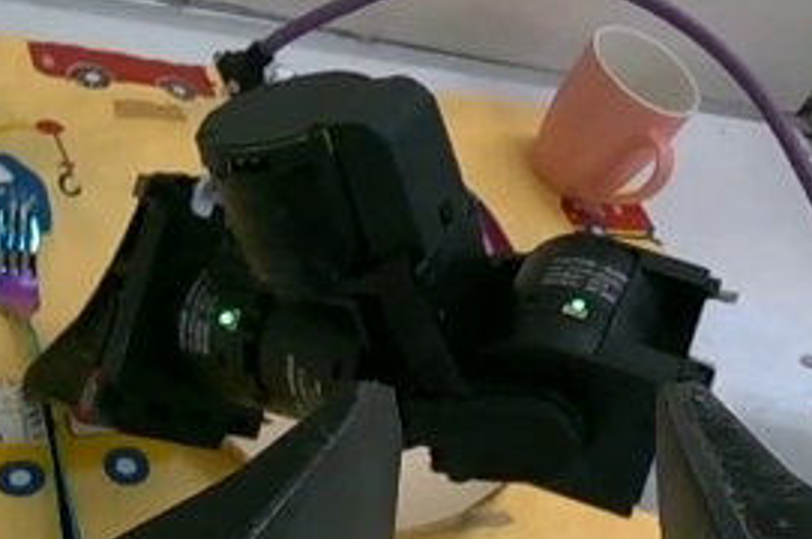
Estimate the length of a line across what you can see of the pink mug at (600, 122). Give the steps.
Real size ≈ 8.9 cm
Edge pixels: (553, 99), (673, 159)
Apparent size = √((673 - 553)² + (159 - 99)²) = 134 px
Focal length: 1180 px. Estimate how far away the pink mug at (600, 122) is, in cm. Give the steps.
Distance = focal length × real size / apparent size = 1180 × 8.9 / 134 = 78.4 cm
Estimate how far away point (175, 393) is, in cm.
43.8
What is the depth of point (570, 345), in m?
0.35
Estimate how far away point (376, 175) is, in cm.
34.1
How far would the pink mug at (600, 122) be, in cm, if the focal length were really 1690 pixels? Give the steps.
Distance = focal length × real size / apparent size = 1690 × 8.9 / 134 = 112.2 cm
